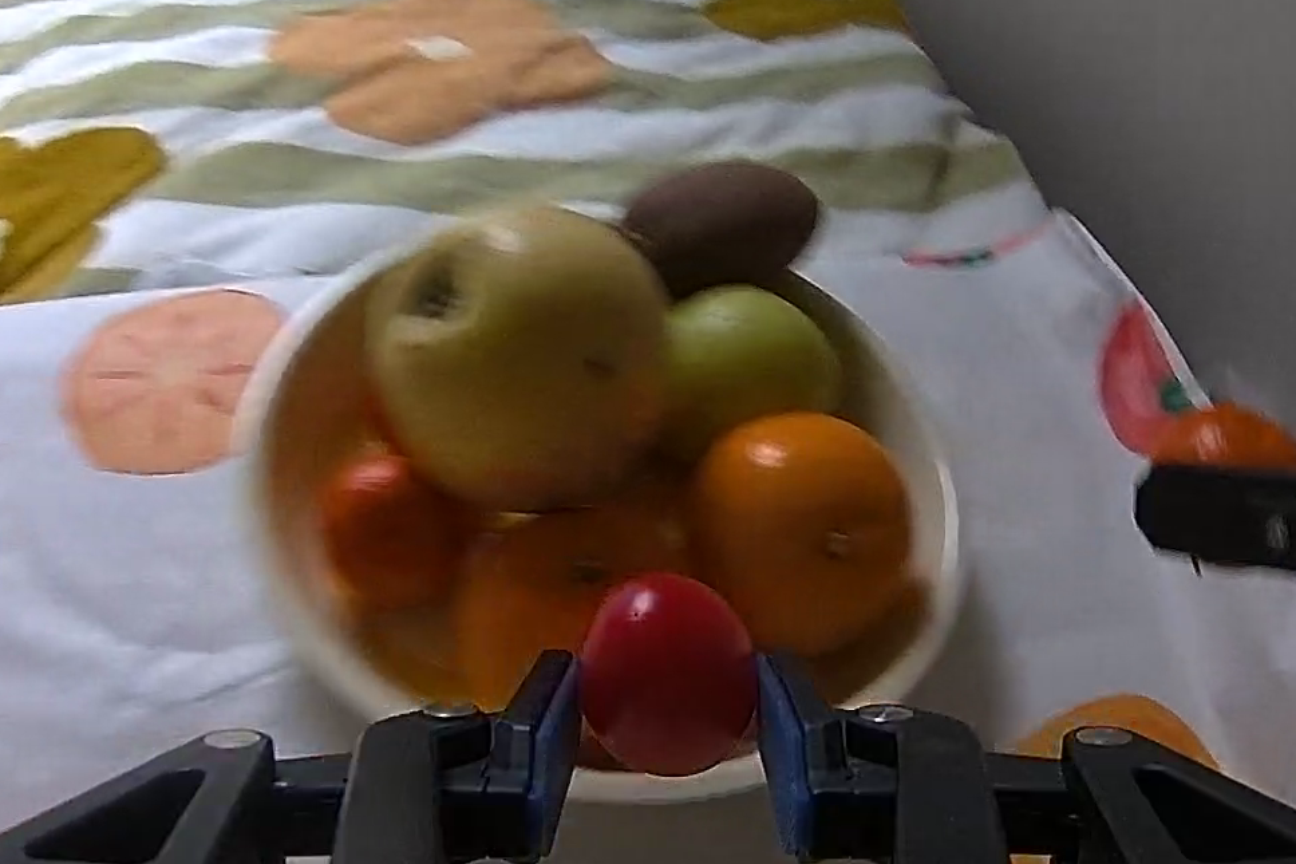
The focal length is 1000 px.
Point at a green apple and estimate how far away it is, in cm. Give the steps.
Position in the image: (521, 332)
Edges: (516, 209), (516, 509)
Size in pixels = 509 − 209 = 300 px
Real size ≈ 6.9 cm
Depth = focal length × real size / size in pixels = 1000 × 6.9 / 300 = 23.0 cm
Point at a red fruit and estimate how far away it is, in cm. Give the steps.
Position in the image: (670, 658)
Edges: (668, 573), (668, 774)
Size in pixels = 774 − 573 = 201 px
Real size ≈ 3.0 cm
Depth = focal length × real size / size in pixels = 1000 × 3.0 / 201 = 14.9 cm
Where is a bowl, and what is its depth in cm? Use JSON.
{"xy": [304, 429], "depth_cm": 27.1}
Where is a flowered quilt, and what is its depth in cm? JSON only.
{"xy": [193, 78], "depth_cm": 71.8}
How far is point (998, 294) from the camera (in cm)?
40.3
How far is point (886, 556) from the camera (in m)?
0.24
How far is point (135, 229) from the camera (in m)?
0.58
